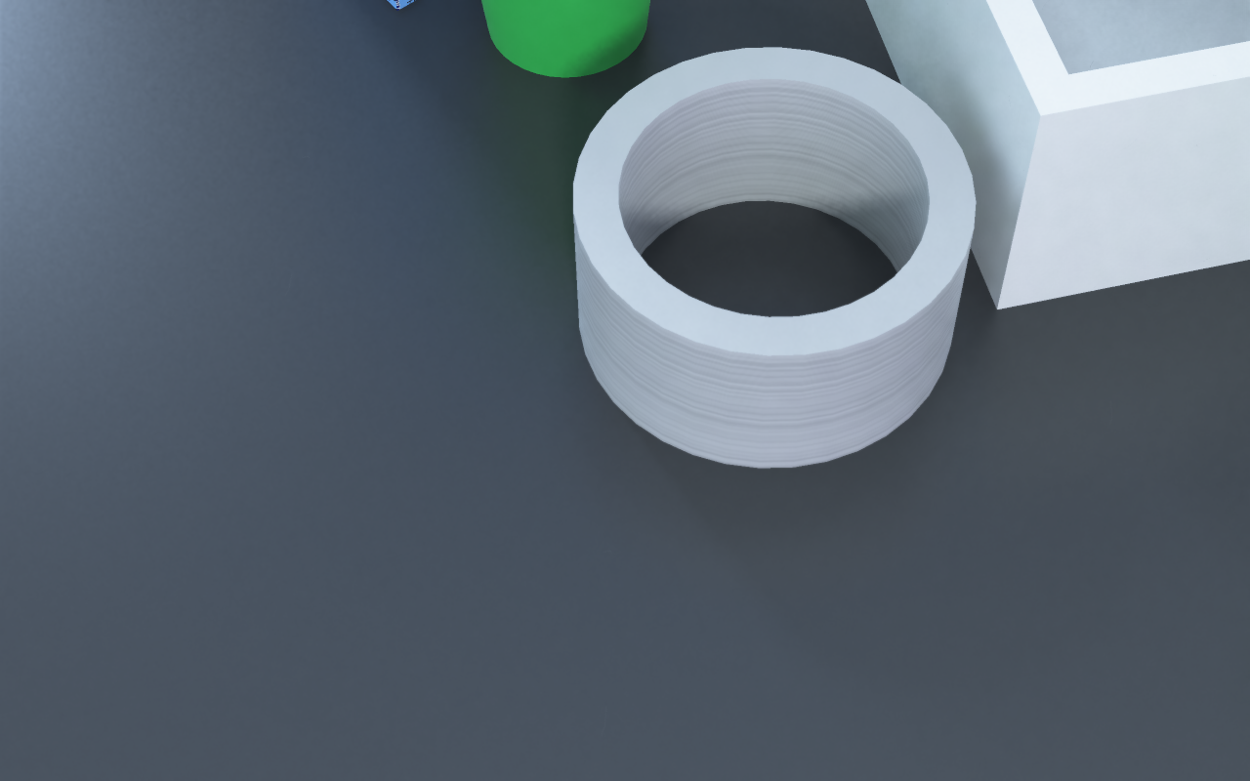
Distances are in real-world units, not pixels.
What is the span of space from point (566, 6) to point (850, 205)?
95 mm

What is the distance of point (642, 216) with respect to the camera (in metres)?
0.541

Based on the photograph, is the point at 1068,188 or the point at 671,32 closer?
the point at 1068,188

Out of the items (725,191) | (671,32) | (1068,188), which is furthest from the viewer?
(671,32)

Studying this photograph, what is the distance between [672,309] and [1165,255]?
14.3cm

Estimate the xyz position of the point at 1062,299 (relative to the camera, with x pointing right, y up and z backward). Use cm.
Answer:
(11.6, 2.4, -54.3)

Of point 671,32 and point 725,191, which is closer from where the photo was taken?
point 725,191

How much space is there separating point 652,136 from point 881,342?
0.085 meters

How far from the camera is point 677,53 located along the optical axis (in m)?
0.596

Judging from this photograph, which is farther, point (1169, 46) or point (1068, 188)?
point (1169, 46)

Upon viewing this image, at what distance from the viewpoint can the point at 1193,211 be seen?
52.6 cm

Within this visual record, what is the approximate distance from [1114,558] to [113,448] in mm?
250

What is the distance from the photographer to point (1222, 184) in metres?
0.519

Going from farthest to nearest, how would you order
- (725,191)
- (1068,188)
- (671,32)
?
(671,32), (725,191), (1068,188)

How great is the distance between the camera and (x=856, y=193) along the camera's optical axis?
1.795 ft

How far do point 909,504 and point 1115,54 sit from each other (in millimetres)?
165

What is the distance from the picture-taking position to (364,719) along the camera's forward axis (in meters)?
0.476

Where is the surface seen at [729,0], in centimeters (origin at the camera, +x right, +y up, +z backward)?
(3.1, 11.5, -60.8)

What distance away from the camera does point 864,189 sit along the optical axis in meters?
0.544

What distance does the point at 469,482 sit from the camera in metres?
0.513

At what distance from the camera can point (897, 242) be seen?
21.32 inches

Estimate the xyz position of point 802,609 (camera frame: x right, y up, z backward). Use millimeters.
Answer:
(42, -52, -491)

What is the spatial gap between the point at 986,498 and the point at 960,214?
7.1 cm
